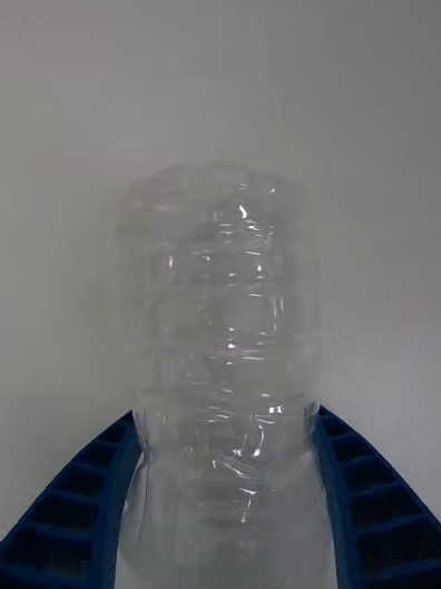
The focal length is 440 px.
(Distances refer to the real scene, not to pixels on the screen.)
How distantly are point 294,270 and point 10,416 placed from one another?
123 mm

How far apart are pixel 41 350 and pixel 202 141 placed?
4.09 inches

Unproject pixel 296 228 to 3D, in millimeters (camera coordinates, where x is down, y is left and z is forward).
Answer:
(-24, -28, 162)

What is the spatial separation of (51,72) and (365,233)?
152 millimetres

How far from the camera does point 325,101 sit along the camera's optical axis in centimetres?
16.7

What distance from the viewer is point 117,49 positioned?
0.619 ft

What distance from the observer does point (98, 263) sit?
17.4 cm

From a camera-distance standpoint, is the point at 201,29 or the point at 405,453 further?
the point at 201,29

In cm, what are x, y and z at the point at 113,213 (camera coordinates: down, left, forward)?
(-3.3, 4.3, 17.6)

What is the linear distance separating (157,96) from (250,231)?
72mm

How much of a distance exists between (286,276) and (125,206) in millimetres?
71

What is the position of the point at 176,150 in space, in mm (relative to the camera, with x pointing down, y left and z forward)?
(-58, 18, 176)

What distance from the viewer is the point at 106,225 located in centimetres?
17.6

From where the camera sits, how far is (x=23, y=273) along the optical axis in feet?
0.590

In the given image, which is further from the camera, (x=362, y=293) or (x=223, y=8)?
(x=223, y=8)

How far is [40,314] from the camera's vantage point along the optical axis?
17.5cm

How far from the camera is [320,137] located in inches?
6.52

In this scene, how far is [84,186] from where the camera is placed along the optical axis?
181 millimetres

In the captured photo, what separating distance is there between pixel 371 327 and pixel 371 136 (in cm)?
7.2

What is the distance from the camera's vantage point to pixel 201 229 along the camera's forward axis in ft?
0.541

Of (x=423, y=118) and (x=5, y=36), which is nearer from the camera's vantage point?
(x=423, y=118)
